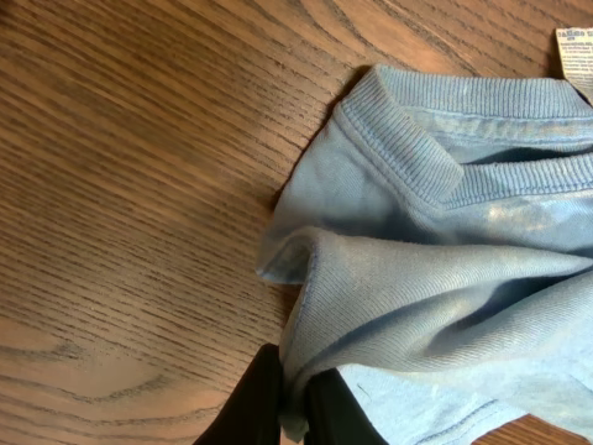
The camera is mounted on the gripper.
What's the distance to the surface at (557, 189) from the camera position?
15.0cm

Depth check: which is nearer the camera, the surface at (382, 124) or the surface at (272, 398)?
the surface at (272, 398)

does the surface at (416, 408) sit further than 9cm away from the lens
(yes/no)
yes

